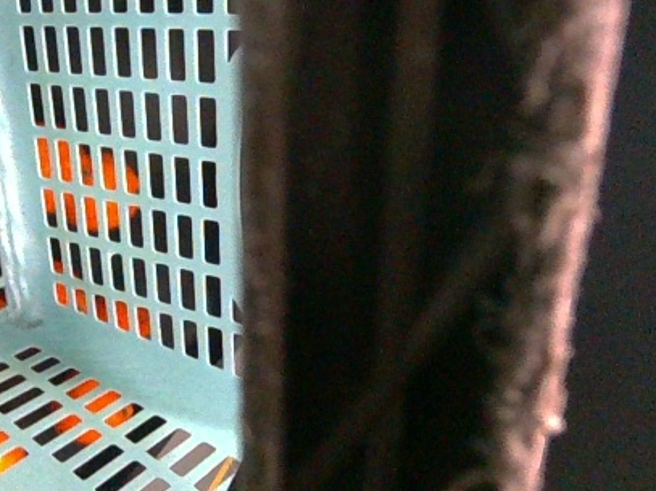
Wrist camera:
Depth reading at the spot at pixel column 34, row 198? No need to be exact.
Answer: 31 centimeters
Depth reading at the spot at pixel column 124, row 361? No need to be exact.
Answer: 33 centimeters
Depth reading at the spot at pixel column 199, row 393? No need to be exact.
Answer: 31 centimeters
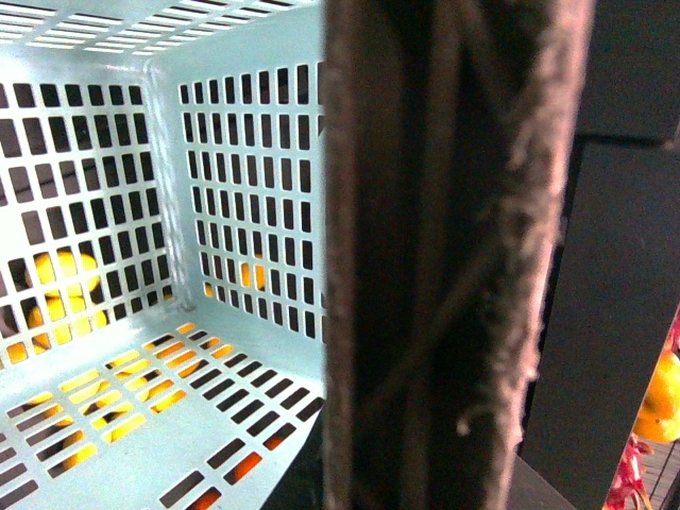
Depth reading at the spot at pixel column 257, row 378? No need to be exact.
Answer: 30 centimeters
Depth reading at the spot at pixel column 270, row 201? No need to be exact.
Answer: 29 centimeters
Depth reading at the spot at pixel column 122, row 119? No need to be exact.
Answer: 29 centimeters
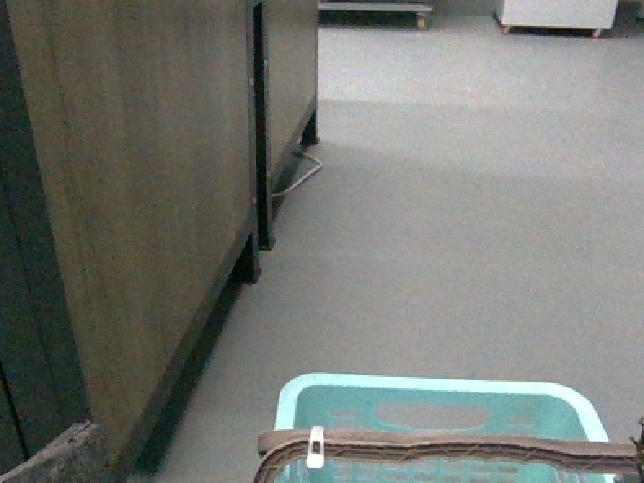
Depth reading at the spot at pixel column 85, row 250? No need to be exact.
Answer: 49 centimeters
Depth reading at the spot at pixel column 180, row 70? No need to be exact.
Answer: 69 centimeters
Depth reading at the spot at pixel column 95, row 154? No need to be exact.
Answer: 50 centimeters
